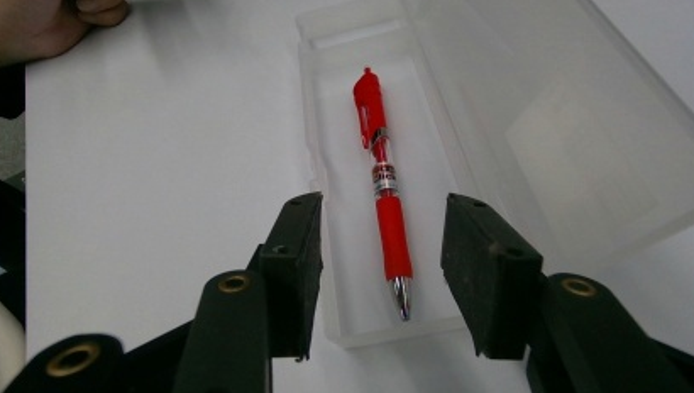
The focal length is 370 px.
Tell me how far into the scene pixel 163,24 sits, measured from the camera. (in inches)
12.4
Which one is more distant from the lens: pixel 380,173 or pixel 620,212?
pixel 380,173
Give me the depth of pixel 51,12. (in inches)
11.5
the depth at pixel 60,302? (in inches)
7.5
